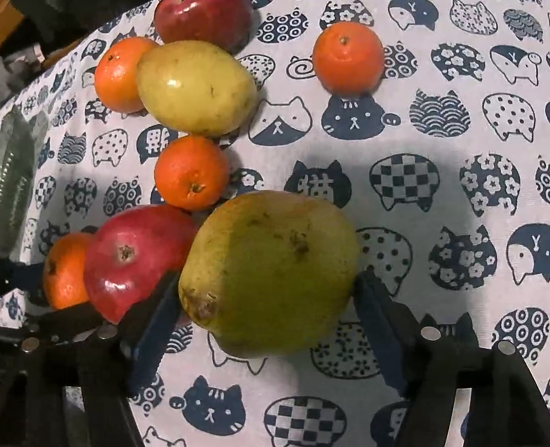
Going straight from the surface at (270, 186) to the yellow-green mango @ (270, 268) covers 8.3 cm.
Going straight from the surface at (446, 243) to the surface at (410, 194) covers 3.3 cm.
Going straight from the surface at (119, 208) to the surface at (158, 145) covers 5.8 cm.
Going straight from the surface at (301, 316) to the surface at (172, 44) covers 16.1 cm.
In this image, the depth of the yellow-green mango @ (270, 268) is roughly 9.6 cm.
